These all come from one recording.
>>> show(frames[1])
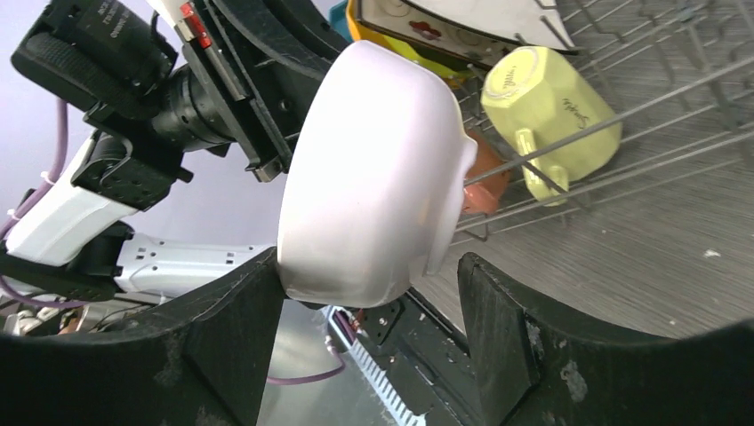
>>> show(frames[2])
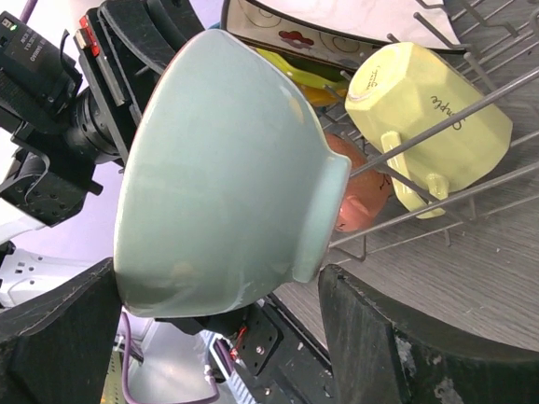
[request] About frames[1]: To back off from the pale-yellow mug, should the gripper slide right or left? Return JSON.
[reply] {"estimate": "left"}
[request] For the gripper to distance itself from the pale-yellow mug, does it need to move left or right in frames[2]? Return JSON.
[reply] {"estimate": "left"}
